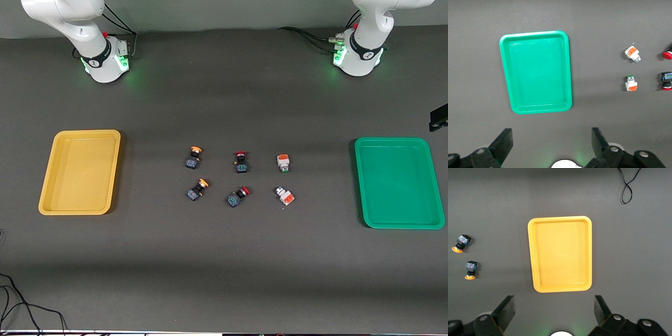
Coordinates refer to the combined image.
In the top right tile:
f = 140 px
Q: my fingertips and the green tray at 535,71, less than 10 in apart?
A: No.
